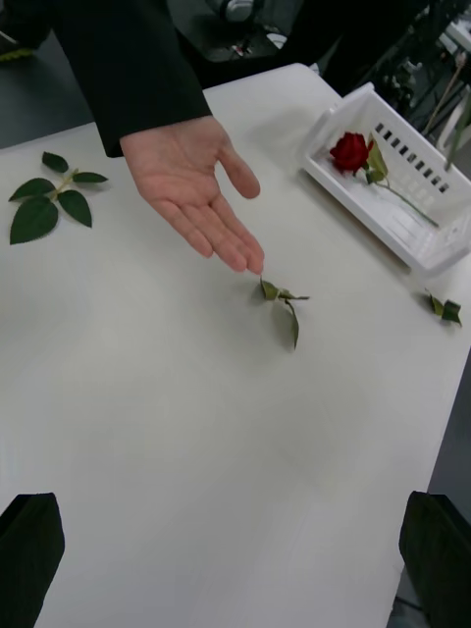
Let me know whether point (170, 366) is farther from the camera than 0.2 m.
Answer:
yes
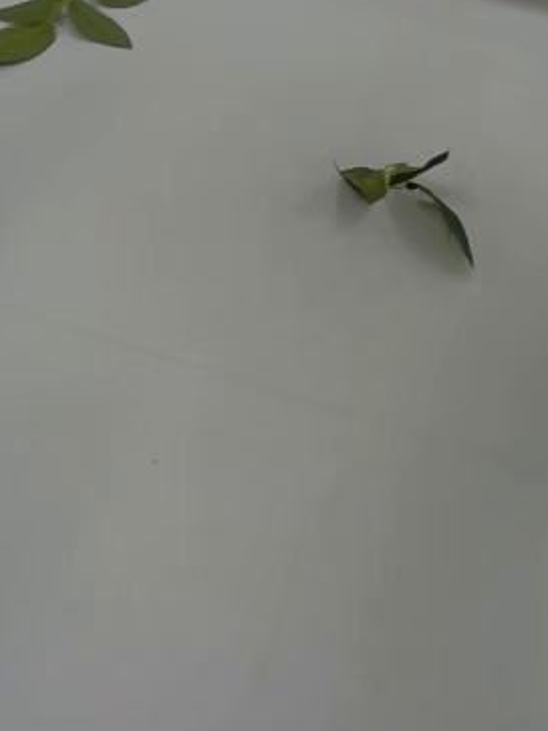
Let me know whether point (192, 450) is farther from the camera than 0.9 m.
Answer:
no
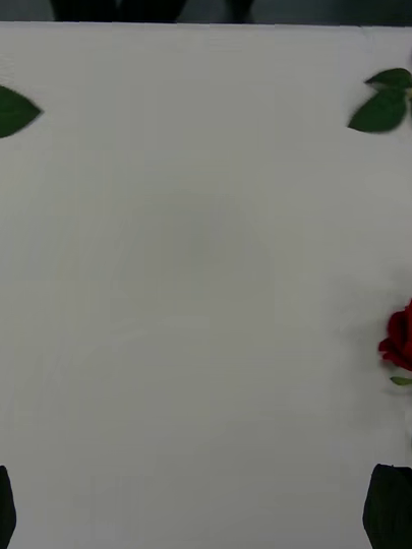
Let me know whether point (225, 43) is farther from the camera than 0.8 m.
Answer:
no
